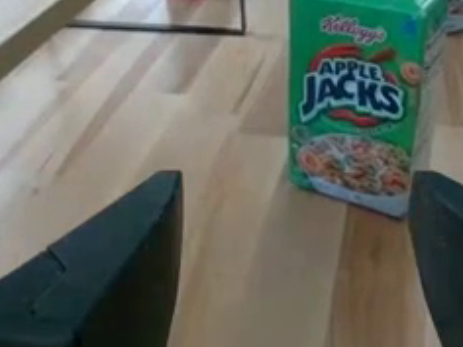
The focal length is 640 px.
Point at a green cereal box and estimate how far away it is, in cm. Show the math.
Position in the image: (367, 20)
Edge pixels: (291, 81), (428, 104)
Apparent size = sqrt((428 - 291)**2 + (104 - 81)**2) = 139 px
Real size ~ 7.3 cm
Distance = focal length * real size / apparent size = 640 * 7.3 / 139 = 33.6 cm
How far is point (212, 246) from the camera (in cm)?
34.3
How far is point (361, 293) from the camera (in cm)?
30.8
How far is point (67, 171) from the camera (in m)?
0.408
